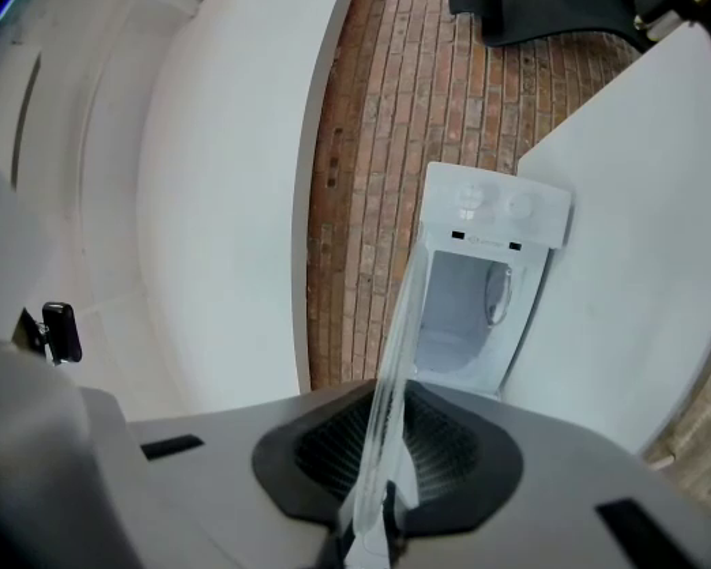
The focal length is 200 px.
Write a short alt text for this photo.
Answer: A gripper points toward a small white appliance-like box standing on a brick-patterned surface between white panels.
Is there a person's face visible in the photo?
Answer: No, there isn't.
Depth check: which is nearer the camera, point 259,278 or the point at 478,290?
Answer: The point at 478,290
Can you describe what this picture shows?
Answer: It is a wide-angle view past a grey and black gripper with pale, translucent fingers, showing a small white box with a window and knob-like shapes, a red-brown brick-patterned surface and large white panels.
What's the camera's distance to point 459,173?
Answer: 0.265 m
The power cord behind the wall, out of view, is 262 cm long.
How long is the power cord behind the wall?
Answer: 262 cm
